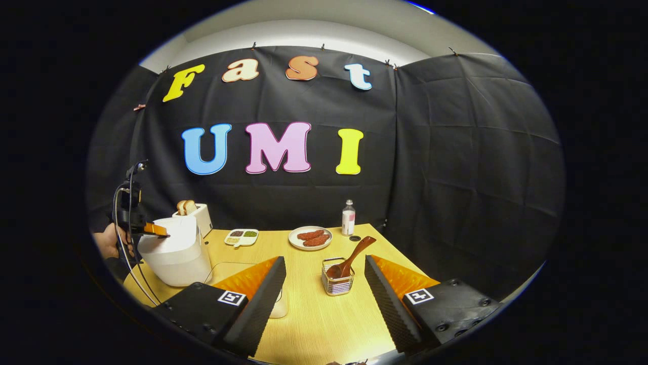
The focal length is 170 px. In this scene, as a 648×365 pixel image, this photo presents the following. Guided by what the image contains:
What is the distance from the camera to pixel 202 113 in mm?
629

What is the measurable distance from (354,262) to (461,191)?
70.8 centimetres

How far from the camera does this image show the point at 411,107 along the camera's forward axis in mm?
894

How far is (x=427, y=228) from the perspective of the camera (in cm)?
83.1

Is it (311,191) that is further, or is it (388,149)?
(388,149)

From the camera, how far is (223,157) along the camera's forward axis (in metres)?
0.738

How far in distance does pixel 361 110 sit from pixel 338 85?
0.251 m

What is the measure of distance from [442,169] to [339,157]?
2.049ft

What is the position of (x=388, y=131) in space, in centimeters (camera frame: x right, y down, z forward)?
(43.4, -43.5, 100.9)

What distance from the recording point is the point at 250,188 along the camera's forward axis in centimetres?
82.0

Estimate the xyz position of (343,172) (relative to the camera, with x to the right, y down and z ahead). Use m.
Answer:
(0.108, -0.100, 0.964)

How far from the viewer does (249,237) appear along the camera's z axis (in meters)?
0.678

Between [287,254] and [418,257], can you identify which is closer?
[287,254]

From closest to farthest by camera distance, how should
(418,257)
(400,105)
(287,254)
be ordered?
(287,254) < (418,257) < (400,105)

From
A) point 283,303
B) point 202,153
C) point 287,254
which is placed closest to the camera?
point 283,303

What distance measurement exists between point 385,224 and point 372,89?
1.130m

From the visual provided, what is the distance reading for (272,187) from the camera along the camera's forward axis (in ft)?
2.799

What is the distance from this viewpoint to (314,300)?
346mm

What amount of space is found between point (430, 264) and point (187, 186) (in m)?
1.595

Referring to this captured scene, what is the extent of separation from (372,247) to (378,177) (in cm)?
57.1

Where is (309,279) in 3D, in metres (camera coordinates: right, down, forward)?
(-0.051, 0.338, 0.446)

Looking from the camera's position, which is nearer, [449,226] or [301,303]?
[301,303]

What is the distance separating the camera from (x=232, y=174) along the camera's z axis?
2.547ft
